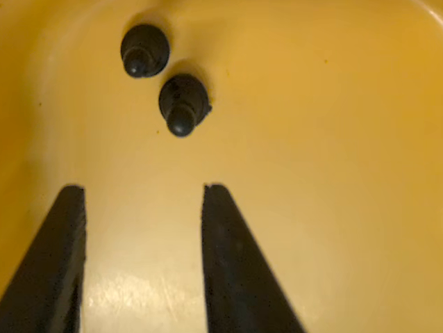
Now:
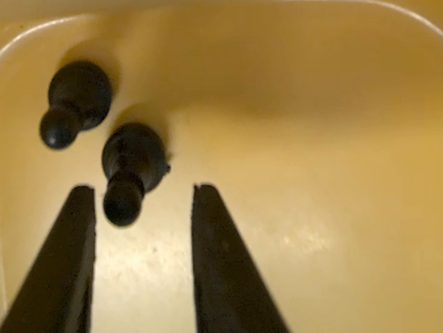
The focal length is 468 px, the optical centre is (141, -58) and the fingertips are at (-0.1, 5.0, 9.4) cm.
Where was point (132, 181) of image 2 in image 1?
[188, 107]
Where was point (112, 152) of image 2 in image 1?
[167, 93]
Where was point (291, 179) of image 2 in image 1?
[306, 117]
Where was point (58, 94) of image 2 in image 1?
[132, 43]
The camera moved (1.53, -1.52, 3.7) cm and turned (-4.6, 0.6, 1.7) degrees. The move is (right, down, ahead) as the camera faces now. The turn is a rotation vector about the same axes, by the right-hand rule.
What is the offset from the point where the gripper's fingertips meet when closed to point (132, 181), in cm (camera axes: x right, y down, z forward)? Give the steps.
Same point in image 1: (188, 107)
Lens distortion: small
Without the rotation = (188, 107) rotated by (4.6, -0.6, -1.7) degrees = (186, 64)
Parallax in y = 64 − 181 = -117 px
Pixels from centre = 64 − (-58) = 122 px
Depth = (focal length × move down − pixels from centre × move ahead) / parallax = (468 × (-1.52) − 122 × 3.7) / (-117) = (-711.36 − 451.4) / (-117) = -1162.76 / (-117) = 9.9 cm
Right of the camera ≈ -0.2 cm
Down from the camera ≈ 4.8 cm
Offset = (right, down, depth) − fingertips = (-0.2, 4.8, 9.9) − (-0.1, 5.0, 9.4) = (-0.1, -0.2, 0.5) cm
Would the fingertips close on that exact spot? maybe
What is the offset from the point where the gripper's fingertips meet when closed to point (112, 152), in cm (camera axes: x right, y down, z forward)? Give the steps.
Same point in image 1: (167, 93)
Lens distortion: small
Without the rotation = (167, 93) rotated by (4.6, -0.6, -1.7) degrees = (165, 52)
Parallax in y = 52 − 152 = -100 px
Pixels from centre = 52 − (-58) = 110 px
Depth = (focal length × move down − pixels from centre × move ahead) / parallax = (468 × (-1.52) − 110 × 3.7) / (-100) = (-711.36 − 407) / (-100) = -1118.36 / (-100) = 11.2 cm
Right of the camera ≈ -0.7 cm
Down from the camera ≈ 4.7 cm
Offset = (right, down, depth) − fingertips = (-0.7, 4.7, 11.2) − (-0.1, 5.0, 9.4) = (-0.6, -0.3, 1.8) cm
Would the fingertips close on that exact spot? no
